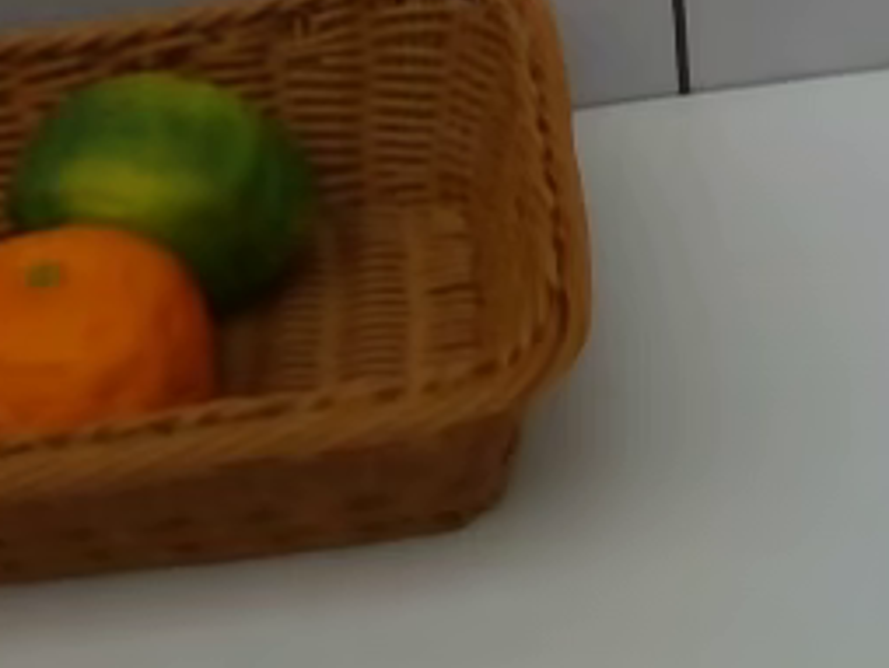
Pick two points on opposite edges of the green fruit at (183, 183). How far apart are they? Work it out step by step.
Actual size: about 7.7 cm
Edges: (43, 127), (309, 233)
Apparent size = sqrt((309 - 43)^2 + (233 - 127)^2) = 286 px
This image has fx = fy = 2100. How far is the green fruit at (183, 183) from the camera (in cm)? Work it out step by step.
Depth = focal length * actual size / apparent size = 2100 * 7.7 / 286 = 56.5 cm
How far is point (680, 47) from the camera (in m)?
0.648
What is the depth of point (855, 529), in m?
0.531
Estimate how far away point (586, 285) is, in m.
0.495
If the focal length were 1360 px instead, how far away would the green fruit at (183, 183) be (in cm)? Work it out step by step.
Depth = focal length * actual size / apparent size = 1360 * 7.7 / 286 = 36.6 cm
